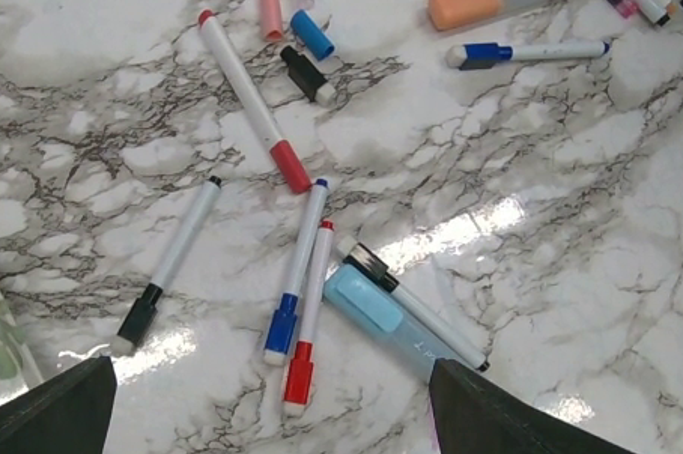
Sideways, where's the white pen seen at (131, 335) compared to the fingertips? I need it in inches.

3.2 inches to the left to line up with the white pen seen at (131, 335).

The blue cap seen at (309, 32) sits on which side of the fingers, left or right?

I'm going with right.

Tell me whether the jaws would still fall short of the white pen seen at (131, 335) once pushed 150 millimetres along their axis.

no

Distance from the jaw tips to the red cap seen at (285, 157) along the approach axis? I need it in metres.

Close to 0.200 metres.

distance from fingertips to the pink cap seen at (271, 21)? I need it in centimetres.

Around 27.5 centimetres to the pink cap seen at (271, 21).

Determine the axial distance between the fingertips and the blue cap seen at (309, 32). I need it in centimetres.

It's 27.0 centimetres.

